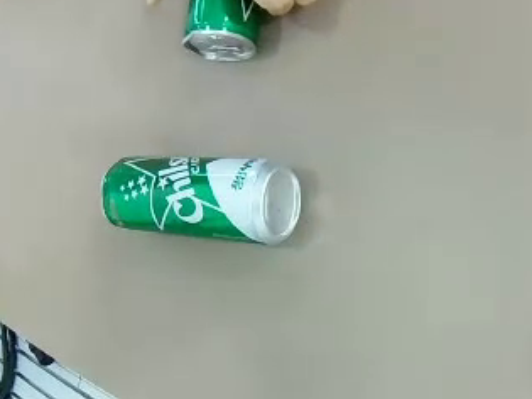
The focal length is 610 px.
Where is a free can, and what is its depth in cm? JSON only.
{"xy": [201, 196], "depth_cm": 35.9}
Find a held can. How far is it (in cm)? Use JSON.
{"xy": [218, 21], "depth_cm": 36.2}
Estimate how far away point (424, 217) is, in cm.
35.2
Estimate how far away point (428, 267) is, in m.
0.351
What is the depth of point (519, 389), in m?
0.327
